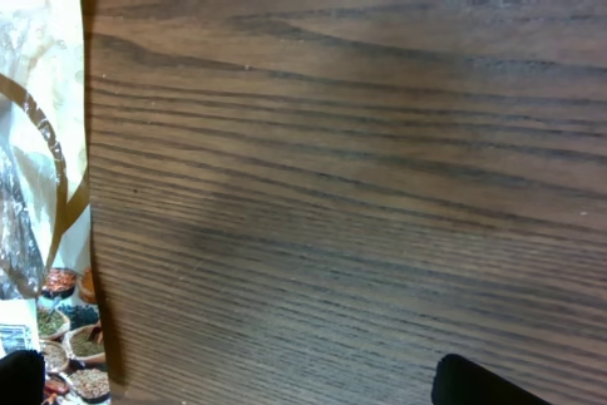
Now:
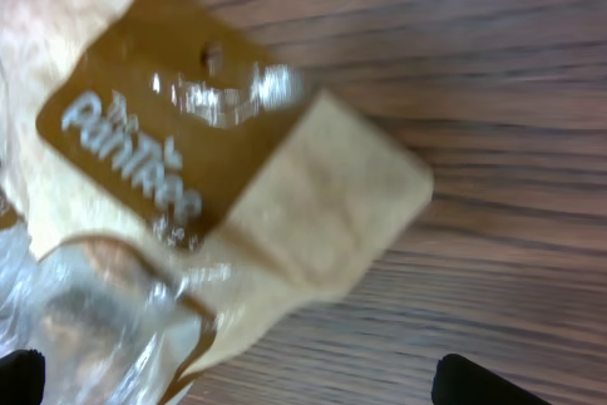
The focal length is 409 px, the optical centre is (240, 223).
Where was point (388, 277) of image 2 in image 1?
[521, 250]
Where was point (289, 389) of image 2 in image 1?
[377, 365]
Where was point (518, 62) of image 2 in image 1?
out of view
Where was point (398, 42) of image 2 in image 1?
out of view
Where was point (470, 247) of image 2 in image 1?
out of view
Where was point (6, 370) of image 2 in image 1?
on the gripper
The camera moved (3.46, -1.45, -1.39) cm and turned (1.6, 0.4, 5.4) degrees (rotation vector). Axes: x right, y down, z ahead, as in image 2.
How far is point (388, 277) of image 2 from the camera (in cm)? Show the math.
Match in image 1: (521, 250)
Lens distortion: small
Without the rotation = (521, 250) rotated by (-1.6, -0.4, -5.4) degrees = (519, 235)
Shift in x = 519 - 388 = 131 px
Pixels from centre = 519 - 240 = 279 px
Depth = (focal length * move right - pixels from centre * move ahead) / shift = (409 * 3.46 - 279 * (-1.39)) / 131 = (1415.14 - (-387.81)) / 131 = 1802.95 / 131 = 13.8 cm
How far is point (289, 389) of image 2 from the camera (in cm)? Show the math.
Match in image 1: (377, 365)
Lens distortion: small
Without the rotation = (377, 365) rotated by (-1.6, -0.4, -5.4) degrees = (389, 364)
Shift in x = 389 - 289 = 100 px
Pixels from centre = 389 - 240 = 149 px
Depth = (focal length * move right - pixels from centre * move ahead) / shift = (409 * 3.46 - 149 * (-1.39)) / 100 = (1415.14 - (-207.11)) / 100 = 1622.25 / 100 = 16.2 cm
